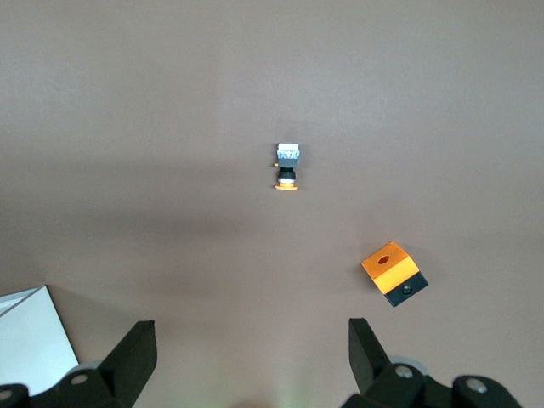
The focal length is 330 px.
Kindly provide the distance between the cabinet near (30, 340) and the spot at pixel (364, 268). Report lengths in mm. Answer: 577 mm
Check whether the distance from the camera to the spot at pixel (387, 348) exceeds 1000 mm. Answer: no
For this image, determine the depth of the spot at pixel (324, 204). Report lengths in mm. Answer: 583 mm
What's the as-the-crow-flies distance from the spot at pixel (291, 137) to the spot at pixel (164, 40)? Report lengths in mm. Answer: 254 mm
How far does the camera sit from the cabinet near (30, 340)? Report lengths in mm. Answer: 536 mm
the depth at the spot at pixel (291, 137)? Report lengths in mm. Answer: 556 mm
